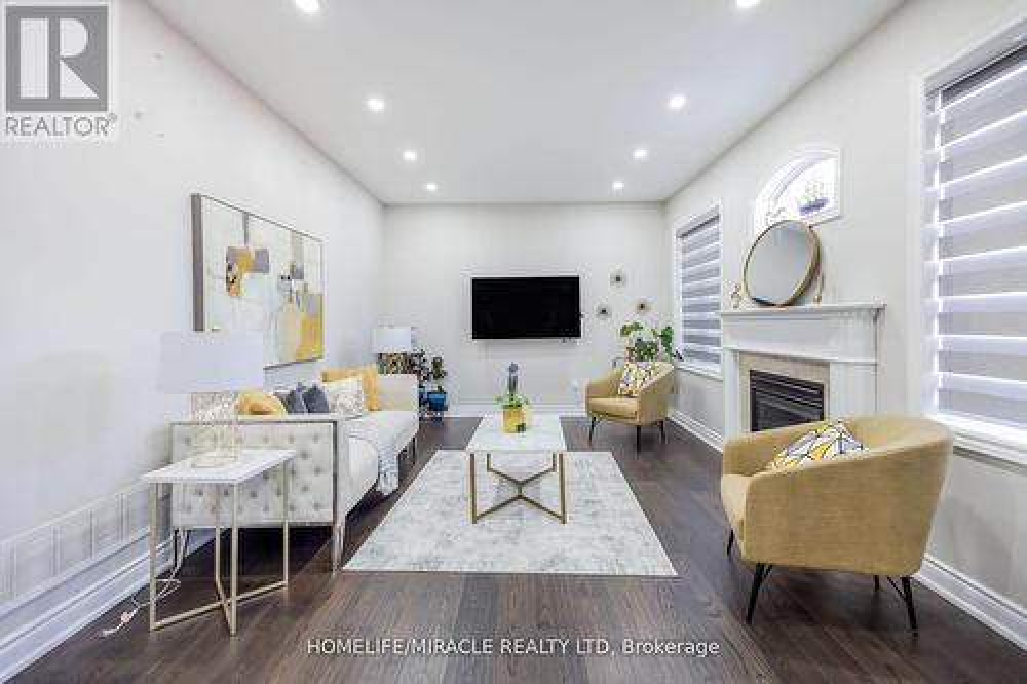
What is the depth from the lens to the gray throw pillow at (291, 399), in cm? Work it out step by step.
Edge pixels: (275, 391), (307, 412)
Actual size parallel to the image plane ≈ 25.8 cm
Size in pixels = √((307 - 275)² + (412 - 391)²) = 38 px
Focal length ≈ 430 px
Depth = focal length × actual size / size in pixels = 430 × 25.8 / 38 = 291.9 cm
